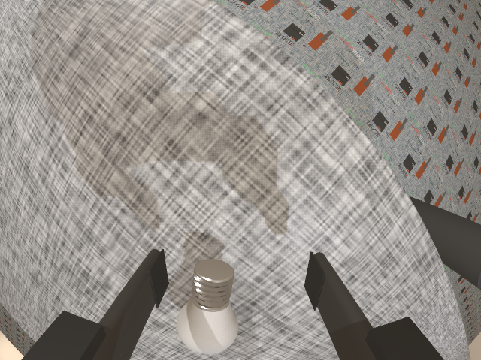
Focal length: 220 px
[INFO] fingertip plane to point (201, 163): 40 millimeters
[INFO] TCP-closest the bulb or point (32, 51): the bulb
[INFO] sensor-to-point (22, 76) distance: 122 millimeters
[INFO] sideways move to point (22, 76): 224 millimeters left
